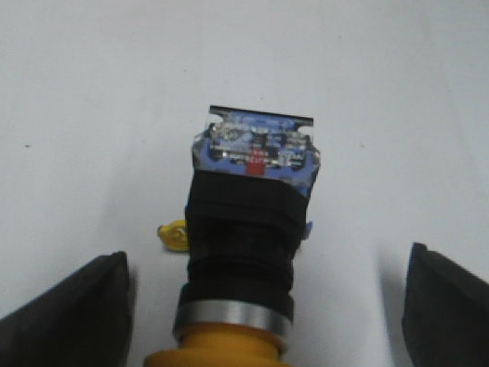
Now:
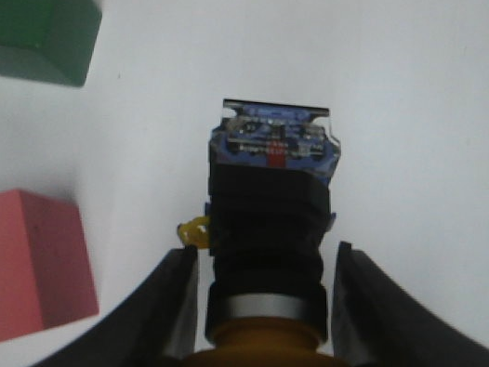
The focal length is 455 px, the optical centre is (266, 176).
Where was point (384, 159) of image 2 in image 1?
hidden
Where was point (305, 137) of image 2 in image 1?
moved
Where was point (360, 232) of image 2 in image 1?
hidden
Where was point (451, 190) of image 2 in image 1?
[343, 222]
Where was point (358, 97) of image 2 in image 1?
[197, 110]
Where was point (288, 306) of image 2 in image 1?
moved
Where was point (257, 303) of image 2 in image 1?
moved
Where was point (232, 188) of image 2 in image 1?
moved
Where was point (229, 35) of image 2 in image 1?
[12, 50]
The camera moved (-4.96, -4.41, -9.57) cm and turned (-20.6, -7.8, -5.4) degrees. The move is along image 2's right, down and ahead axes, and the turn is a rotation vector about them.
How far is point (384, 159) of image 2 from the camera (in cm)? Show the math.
Match in image 1: hidden, so can't triangulate
Depth ≈ 24.9 cm
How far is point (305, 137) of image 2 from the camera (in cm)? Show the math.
Match in image 1: it moved, so can't triangulate
Depth ≈ 12.9 cm
